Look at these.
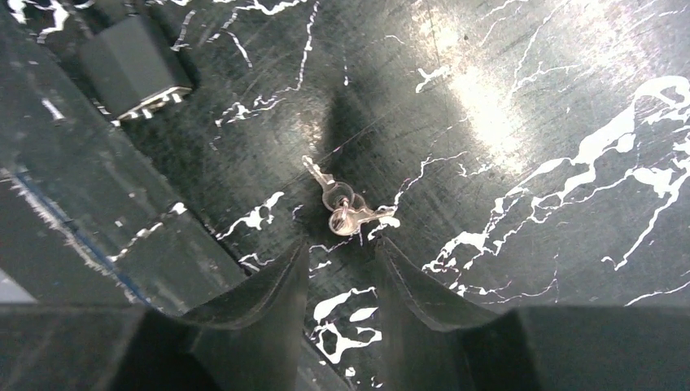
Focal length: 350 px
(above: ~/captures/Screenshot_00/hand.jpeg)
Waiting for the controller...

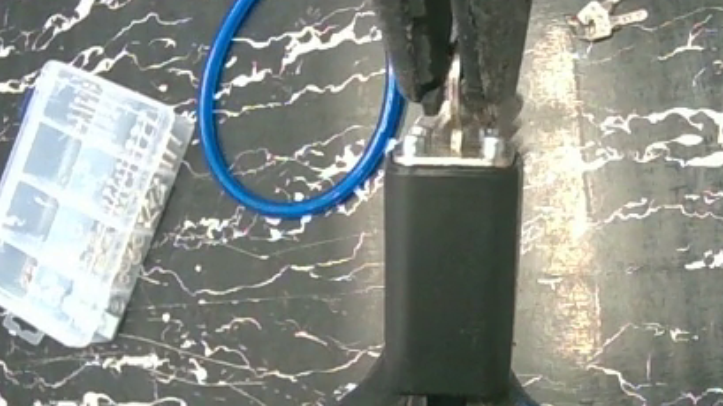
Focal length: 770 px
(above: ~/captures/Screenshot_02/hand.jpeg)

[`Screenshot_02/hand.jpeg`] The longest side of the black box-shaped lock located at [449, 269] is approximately 0.031 meters.
